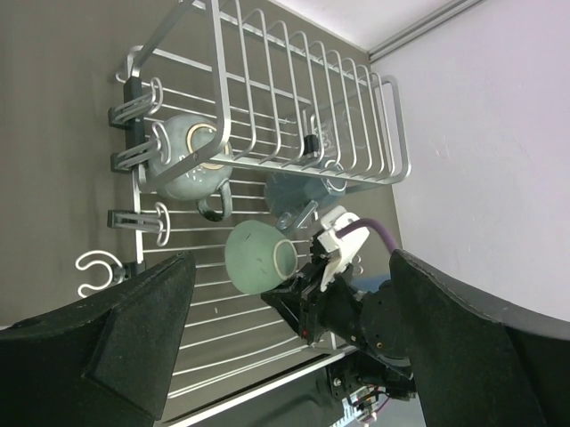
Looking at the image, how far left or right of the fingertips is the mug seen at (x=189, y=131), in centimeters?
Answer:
Left: 10.7 centimeters
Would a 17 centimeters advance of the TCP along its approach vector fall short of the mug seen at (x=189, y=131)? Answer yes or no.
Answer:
Yes
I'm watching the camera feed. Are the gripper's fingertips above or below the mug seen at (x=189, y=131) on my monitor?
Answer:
Below
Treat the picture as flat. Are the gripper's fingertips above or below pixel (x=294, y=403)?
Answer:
Above
